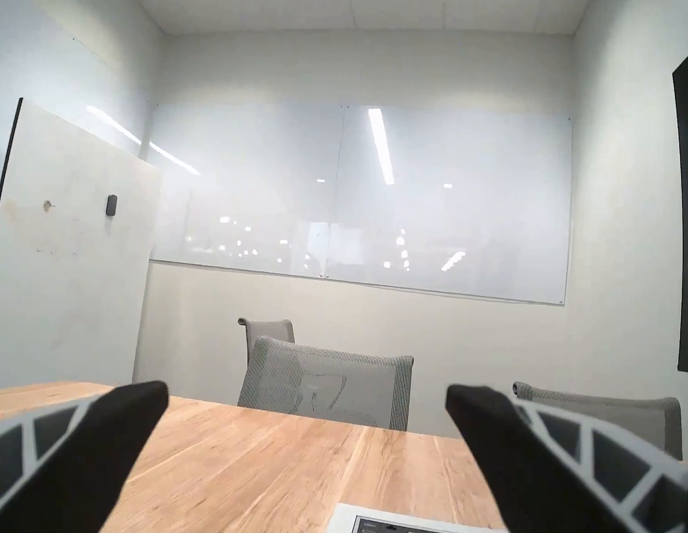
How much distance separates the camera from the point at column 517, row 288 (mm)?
Approximately 2746 mm.
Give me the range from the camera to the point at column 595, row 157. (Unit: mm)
Approximately 2414 mm.
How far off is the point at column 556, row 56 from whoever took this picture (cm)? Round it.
Approximately 292 cm.
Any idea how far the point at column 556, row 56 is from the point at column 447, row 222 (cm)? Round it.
Approximately 137 cm.
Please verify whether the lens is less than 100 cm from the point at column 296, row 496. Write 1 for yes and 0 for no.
1
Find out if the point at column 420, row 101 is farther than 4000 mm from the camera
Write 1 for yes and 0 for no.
0
